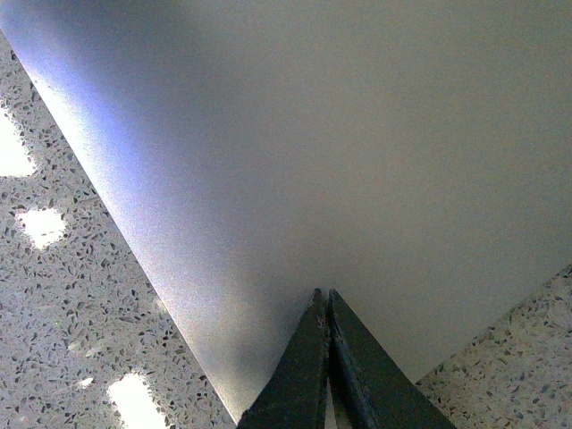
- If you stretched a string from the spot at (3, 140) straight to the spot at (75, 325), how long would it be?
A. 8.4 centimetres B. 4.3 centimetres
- A
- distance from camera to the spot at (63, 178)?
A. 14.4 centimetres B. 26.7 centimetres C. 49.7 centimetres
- A
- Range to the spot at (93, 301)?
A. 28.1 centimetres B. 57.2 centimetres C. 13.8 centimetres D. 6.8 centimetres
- C
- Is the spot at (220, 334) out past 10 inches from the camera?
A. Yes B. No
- B
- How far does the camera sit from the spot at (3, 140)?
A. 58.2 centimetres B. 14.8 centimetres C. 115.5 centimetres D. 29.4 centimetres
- B
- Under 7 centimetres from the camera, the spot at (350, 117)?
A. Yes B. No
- B
